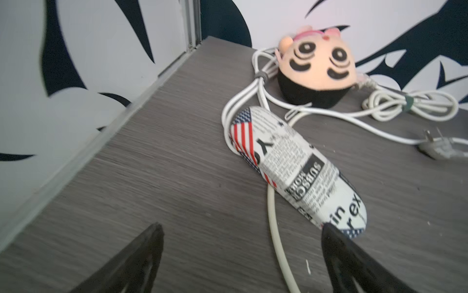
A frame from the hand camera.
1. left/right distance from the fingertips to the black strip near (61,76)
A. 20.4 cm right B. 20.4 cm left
B
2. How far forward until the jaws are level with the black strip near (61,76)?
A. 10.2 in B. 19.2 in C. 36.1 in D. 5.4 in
D
